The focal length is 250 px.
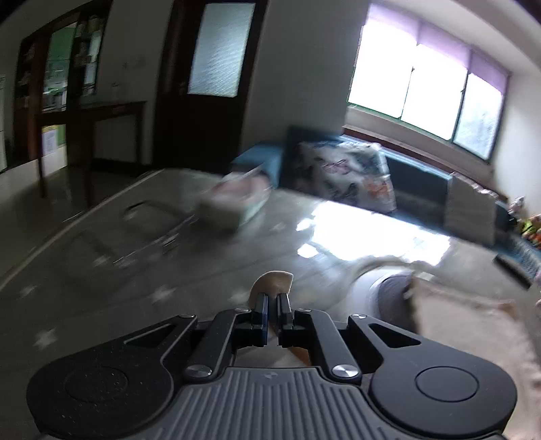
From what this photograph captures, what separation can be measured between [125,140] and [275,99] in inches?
56.73

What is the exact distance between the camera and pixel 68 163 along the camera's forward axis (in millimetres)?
2080

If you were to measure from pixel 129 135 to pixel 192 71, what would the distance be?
84.6 centimetres

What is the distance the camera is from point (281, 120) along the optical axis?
5.844 feet

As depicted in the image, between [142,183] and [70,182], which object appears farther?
[70,182]

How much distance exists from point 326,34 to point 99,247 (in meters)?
2.01

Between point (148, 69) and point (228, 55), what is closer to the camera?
point (148, 69)

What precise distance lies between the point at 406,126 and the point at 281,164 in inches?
61.92

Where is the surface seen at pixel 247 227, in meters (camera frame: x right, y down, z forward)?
(-0.041, -0.016, 0.401)

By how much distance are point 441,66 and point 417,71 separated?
34.0cm

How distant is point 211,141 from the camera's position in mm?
2055

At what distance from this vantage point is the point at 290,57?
1534mm

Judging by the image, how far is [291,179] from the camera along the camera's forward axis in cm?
160.6

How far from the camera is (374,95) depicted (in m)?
2.16

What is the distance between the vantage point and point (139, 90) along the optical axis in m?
1.74

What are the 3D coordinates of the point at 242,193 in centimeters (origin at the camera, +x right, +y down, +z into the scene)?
(-4.6, -6.8, 37.9)

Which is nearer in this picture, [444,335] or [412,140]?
[444,335]

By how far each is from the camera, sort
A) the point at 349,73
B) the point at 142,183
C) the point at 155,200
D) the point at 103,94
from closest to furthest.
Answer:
1. the point at 155,200
2. the point at 142,183
3. the point at 349,73
4. the point at 103,94

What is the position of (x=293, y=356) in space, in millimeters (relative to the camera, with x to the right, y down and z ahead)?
(20, 111, 216)

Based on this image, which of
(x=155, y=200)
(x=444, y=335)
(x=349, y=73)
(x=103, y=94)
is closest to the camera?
(x=444, y=335)

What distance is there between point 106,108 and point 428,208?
2664 mm

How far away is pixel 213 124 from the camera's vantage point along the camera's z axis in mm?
1990

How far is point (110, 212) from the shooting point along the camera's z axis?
0.36 meters
